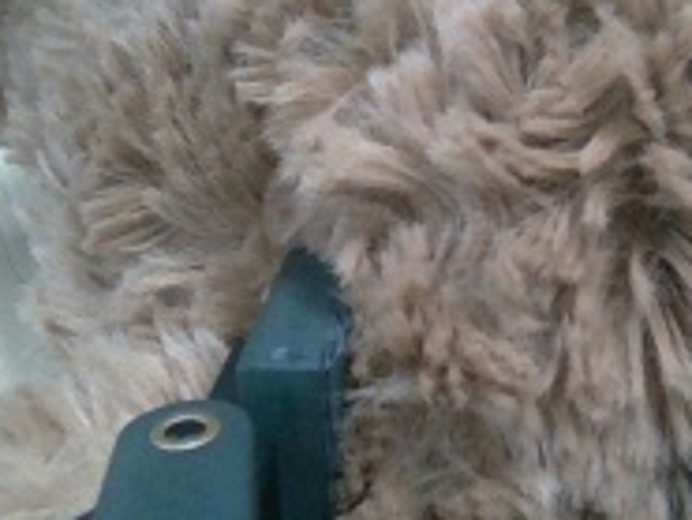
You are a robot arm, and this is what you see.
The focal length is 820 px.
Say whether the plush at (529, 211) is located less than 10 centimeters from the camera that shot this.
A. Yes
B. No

A

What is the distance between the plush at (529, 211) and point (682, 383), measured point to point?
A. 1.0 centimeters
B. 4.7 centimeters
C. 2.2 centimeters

C

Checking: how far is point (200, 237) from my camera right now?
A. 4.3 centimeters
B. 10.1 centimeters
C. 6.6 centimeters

B

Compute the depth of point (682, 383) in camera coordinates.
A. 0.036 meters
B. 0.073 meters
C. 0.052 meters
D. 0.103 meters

B

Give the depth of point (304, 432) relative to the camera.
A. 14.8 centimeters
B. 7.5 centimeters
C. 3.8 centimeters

B

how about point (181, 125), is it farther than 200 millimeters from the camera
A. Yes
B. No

B

